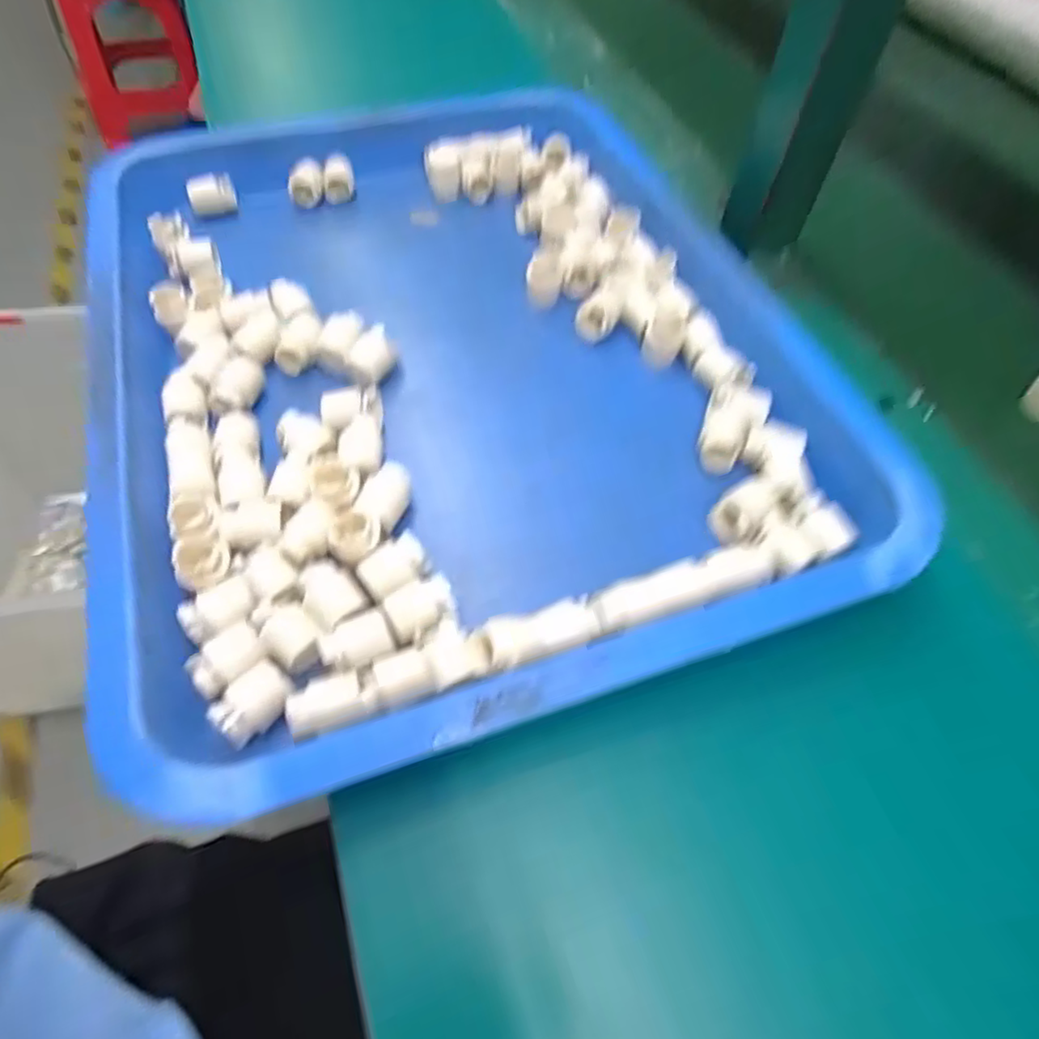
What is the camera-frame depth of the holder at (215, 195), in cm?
42.9
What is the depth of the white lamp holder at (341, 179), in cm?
44.5
